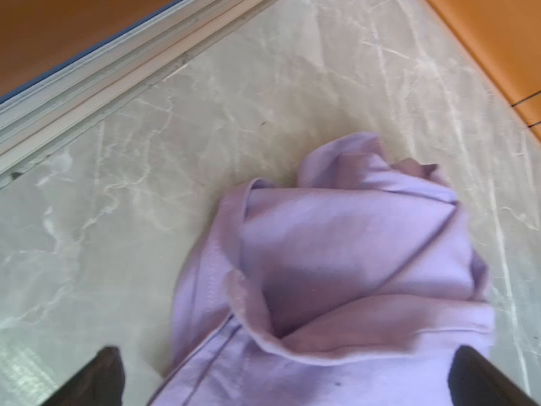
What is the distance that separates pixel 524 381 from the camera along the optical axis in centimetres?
33.1

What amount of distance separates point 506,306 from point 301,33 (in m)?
0.336

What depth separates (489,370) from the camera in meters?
0.082

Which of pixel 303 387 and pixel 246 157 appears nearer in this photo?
pixel 303 387

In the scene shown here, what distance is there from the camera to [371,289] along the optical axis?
8.92 inches

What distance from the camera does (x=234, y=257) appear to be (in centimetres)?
23.6

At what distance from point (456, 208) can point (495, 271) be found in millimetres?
168

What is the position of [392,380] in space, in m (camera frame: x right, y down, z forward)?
(0.070, 0.094, 0.197)

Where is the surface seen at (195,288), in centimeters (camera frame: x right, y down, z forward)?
(-5.2, 5.5, 24.5)

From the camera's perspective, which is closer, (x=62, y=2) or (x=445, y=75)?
(x=62, y=2)

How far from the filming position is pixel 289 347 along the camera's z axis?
0.191m

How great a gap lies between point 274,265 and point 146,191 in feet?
0.344

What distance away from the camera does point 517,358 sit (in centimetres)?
33.4

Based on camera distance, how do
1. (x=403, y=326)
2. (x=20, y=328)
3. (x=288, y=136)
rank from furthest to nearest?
(x=288, y=136) → (x=20, y=328) → (x=403, y=326)

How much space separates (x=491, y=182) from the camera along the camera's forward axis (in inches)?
14.72

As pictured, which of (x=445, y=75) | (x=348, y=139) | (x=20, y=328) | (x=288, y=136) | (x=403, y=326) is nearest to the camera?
(x=403, y=326)

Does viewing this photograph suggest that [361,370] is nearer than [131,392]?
Yes

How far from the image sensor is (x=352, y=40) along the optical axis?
0.347m

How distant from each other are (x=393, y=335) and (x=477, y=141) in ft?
0.963

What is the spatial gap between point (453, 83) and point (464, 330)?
0.303 meters

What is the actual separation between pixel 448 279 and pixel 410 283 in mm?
28

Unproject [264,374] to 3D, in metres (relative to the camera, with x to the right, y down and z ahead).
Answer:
(-0.003, 0.101, 0.226)

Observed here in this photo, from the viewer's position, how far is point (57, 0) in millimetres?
236
